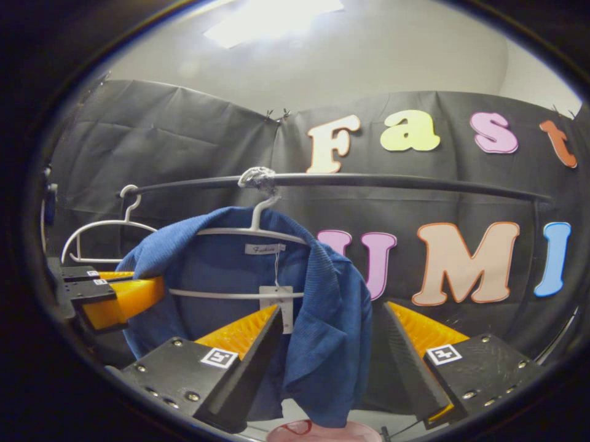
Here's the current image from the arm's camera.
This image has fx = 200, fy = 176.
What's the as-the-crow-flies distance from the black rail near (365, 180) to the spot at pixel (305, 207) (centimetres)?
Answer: 60.4cm
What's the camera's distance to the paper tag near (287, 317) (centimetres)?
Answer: 25.5cm
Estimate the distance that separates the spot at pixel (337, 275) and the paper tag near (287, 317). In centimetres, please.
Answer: 10.7cm
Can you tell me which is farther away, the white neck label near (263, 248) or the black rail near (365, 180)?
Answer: The white neck label
